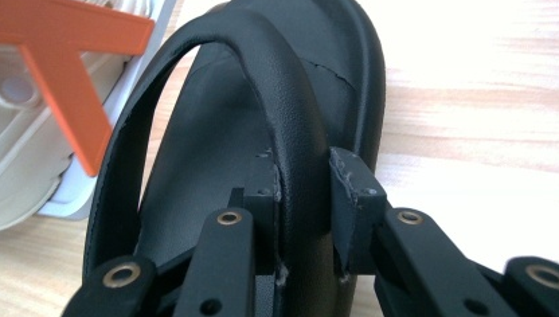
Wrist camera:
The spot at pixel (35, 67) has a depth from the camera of 167 millimeters.
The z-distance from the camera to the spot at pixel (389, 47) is 201 millimeters.
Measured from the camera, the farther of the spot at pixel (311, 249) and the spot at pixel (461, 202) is the spot at pixel (461, 202).
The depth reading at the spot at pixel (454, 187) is 159 millimeters.
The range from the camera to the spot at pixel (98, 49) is 205 millimeters.
